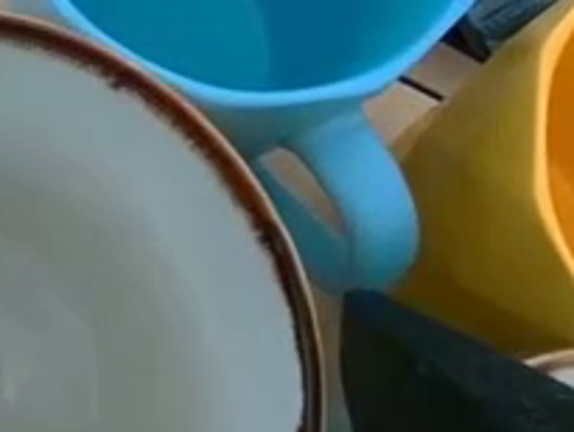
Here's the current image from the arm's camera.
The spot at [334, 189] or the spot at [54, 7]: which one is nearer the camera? the spot at [54, 7]
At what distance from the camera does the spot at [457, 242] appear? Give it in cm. 18.4 cm
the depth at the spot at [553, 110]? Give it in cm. 22.4 cm
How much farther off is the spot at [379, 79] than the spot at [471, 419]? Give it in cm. 6.4 cm
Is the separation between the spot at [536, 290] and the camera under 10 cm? no
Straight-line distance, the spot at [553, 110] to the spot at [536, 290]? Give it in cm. 7.2 cm
